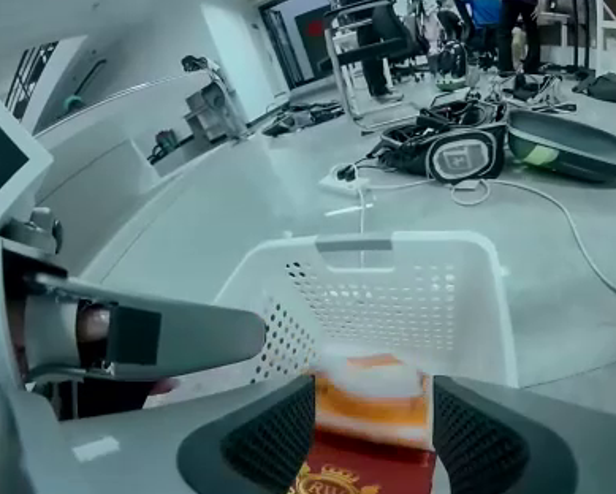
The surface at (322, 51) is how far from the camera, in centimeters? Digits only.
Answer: 579.9
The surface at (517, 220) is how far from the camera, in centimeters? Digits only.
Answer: 38.1
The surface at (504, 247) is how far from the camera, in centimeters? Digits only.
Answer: 35.4
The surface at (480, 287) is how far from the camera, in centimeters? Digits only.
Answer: 14.9
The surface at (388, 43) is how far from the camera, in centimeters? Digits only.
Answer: 91.7
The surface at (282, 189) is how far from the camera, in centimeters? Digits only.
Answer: 102.3
